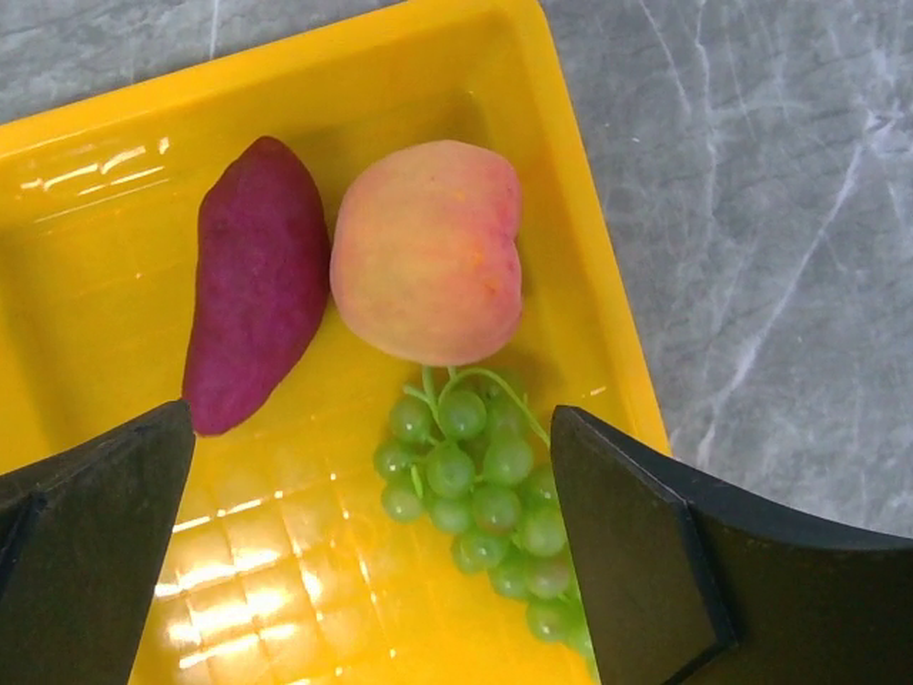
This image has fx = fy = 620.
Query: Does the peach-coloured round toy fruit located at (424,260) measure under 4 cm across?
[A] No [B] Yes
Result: A
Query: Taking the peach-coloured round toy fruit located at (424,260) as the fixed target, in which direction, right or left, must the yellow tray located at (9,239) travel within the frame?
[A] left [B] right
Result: B
